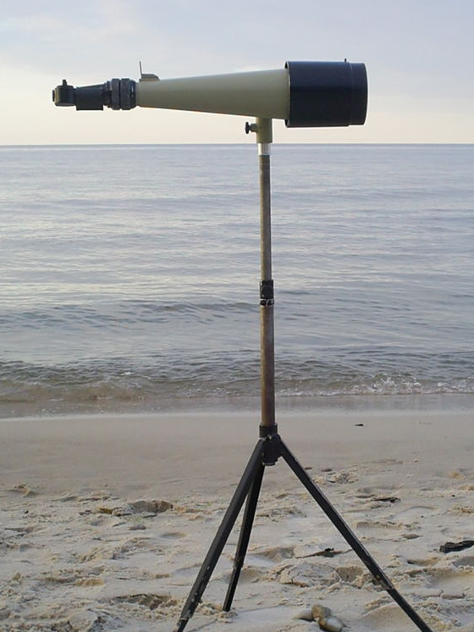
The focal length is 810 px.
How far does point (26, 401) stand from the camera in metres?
7.67

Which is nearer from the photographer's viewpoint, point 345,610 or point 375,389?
point 345,610

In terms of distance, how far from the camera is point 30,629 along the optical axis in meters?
2.81

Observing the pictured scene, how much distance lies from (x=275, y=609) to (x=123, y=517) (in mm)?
1488

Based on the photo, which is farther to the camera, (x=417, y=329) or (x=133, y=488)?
(x=417, y=329)

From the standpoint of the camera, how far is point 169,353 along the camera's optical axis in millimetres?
9407

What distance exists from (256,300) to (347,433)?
6.26 metres

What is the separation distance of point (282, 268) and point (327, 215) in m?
9.37

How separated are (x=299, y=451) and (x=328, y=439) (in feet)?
1.38

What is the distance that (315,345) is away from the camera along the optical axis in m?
9.84

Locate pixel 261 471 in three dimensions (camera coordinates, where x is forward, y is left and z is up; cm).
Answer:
(271, -8, -52)

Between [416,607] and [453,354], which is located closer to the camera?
[416,607]

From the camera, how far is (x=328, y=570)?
342 cm

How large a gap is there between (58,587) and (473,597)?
1.65m

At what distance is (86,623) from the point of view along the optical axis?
288cm

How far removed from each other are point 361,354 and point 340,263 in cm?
702

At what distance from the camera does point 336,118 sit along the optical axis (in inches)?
98.2

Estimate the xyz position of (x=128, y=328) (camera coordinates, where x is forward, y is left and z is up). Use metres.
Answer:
(10.74, 1.44, -0.16)

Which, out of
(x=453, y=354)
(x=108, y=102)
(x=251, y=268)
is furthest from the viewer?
(x=251, y=268)

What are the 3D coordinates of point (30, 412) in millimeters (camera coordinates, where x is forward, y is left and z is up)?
(7263, 1874, -869)

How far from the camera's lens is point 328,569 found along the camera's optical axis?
11.2ft

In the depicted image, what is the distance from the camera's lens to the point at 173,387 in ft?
26.8

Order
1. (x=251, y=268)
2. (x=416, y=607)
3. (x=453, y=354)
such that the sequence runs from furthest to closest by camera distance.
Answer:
(x=251, y=268)
(x=453, y=354)
(x=416, y=607)
